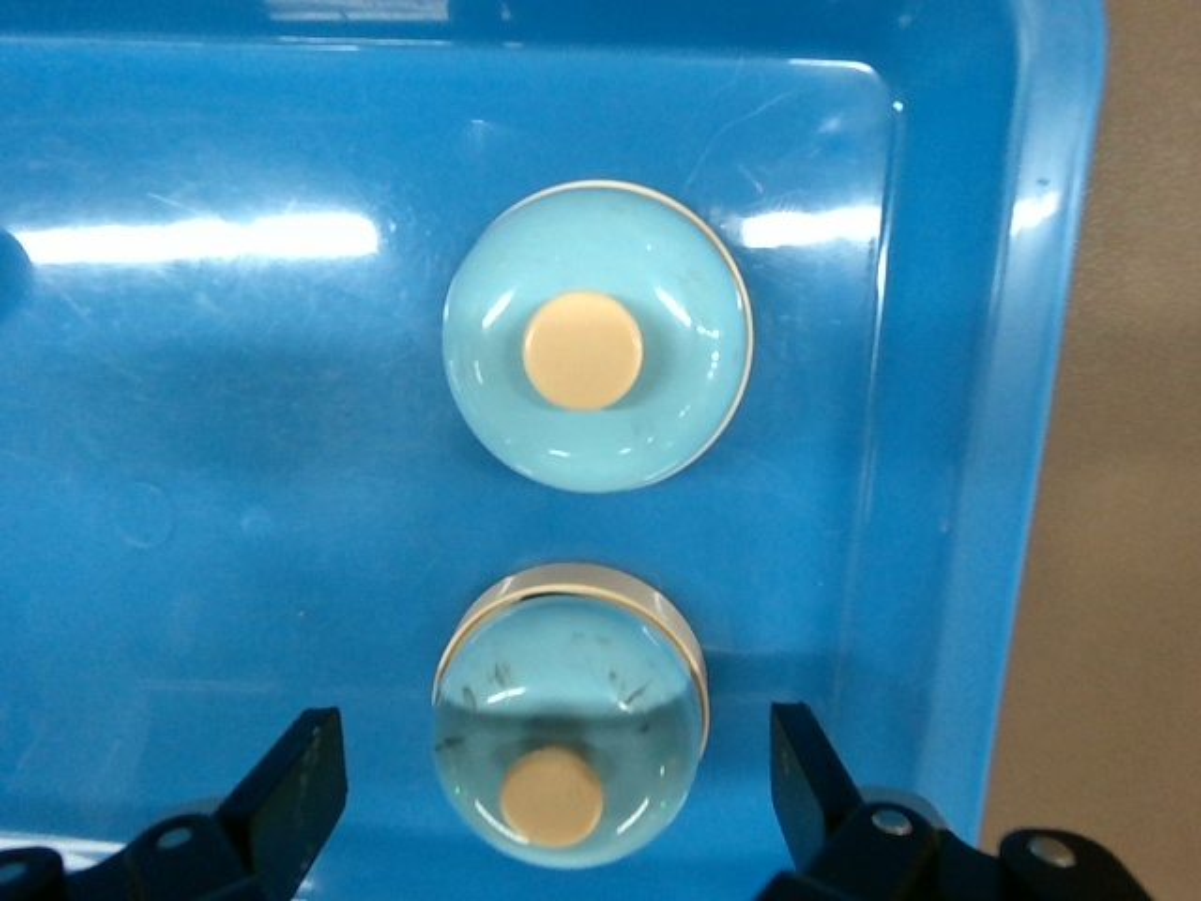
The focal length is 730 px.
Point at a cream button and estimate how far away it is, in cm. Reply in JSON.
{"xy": [582, 351], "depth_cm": 11.9}
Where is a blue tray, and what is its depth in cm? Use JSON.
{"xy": [256, 515], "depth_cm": 17.5}
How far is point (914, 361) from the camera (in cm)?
14.6
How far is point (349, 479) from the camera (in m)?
0.172
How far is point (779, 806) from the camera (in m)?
0.142
